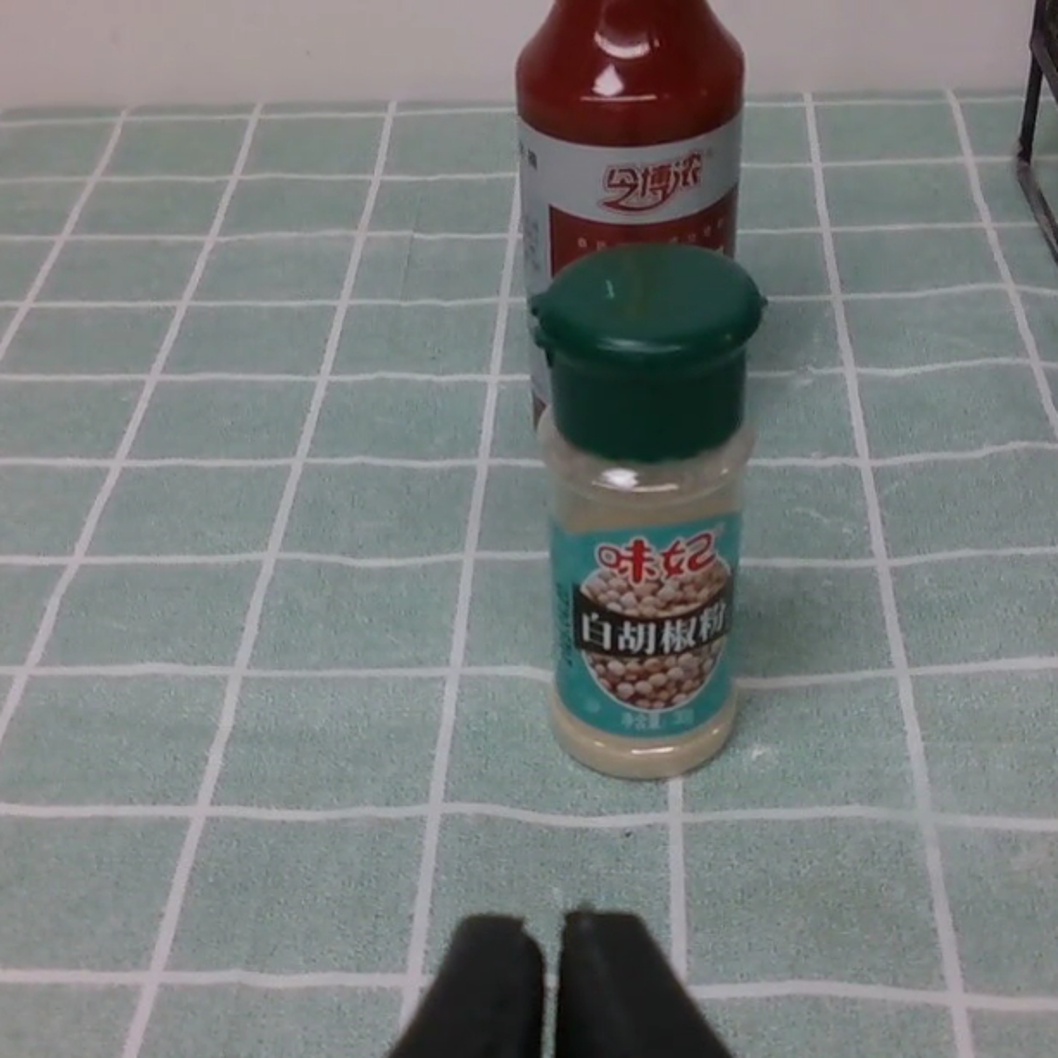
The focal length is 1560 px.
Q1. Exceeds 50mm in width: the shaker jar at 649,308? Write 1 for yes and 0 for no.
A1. 0

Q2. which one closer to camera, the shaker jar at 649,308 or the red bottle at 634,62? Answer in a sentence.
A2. Out of the shaker jar at 649,308 and the red bottle at 634,62, closest to the camera is the shaker jar.

